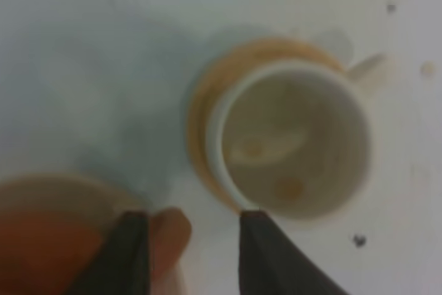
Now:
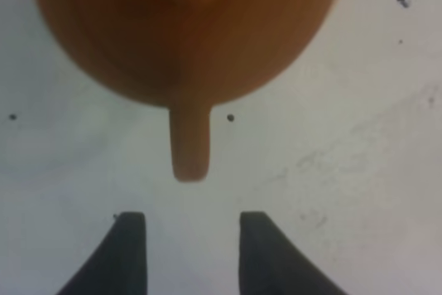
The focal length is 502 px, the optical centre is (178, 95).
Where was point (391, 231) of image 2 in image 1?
out of view
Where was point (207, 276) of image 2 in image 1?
out of view
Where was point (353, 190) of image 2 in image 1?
out of view
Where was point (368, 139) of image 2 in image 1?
out of view
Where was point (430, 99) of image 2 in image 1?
out of view
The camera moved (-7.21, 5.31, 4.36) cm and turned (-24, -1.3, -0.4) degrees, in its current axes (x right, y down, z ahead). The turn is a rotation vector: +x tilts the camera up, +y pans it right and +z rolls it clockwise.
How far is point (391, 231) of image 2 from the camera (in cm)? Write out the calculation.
Match in image 1: out of view, so can't triangulate
Depth ≈ 23.7 cm
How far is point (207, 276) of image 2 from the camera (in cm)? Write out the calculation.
Match in image 1: out of view, so can't triangulate
Depth ≈ 25.6 cm
